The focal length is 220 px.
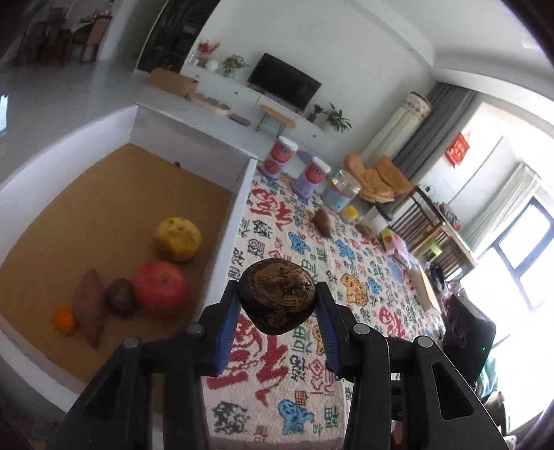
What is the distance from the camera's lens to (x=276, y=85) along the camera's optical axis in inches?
99.27

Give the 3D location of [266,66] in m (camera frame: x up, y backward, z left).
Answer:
(2.103, -2.355, 0.136)

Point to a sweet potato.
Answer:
(89, 305)

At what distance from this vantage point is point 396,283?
64.3 centimetres

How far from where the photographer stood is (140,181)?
0.355 metres

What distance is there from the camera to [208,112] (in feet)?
7.343

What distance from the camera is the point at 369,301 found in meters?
0.492

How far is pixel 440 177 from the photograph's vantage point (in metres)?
2.258

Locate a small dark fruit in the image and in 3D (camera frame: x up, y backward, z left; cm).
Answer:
[120,296], at (-8.2, -19.7, 18.2)

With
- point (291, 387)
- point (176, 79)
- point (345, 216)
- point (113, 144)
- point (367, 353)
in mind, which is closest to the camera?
point (367, 353)

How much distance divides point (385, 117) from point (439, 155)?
40.14 inches

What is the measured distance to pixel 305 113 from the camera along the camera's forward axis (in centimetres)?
274.3

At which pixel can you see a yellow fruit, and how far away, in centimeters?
(177,238), 26.9 centimeters

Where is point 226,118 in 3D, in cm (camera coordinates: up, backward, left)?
(129.7, -238.5, 60.5)

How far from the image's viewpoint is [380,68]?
2244 millimetres

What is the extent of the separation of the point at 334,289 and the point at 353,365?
1.356 feet

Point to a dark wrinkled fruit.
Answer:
[276,301]

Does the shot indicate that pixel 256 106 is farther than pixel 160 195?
Yes

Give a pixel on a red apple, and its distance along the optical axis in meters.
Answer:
(160, 288), 0.204 meters

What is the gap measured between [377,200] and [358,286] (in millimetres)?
1778

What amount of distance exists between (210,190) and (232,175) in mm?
58

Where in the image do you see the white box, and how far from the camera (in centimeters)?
(240, 195), 32.7 centimeters

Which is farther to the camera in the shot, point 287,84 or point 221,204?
point 287,84
